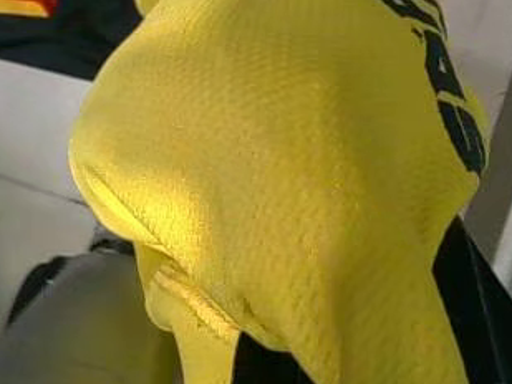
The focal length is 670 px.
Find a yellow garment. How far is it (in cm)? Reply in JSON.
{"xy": [279, 138], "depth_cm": 6.8}
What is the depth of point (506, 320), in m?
0.068
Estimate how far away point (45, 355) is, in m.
0.206
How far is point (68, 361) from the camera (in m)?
0.205
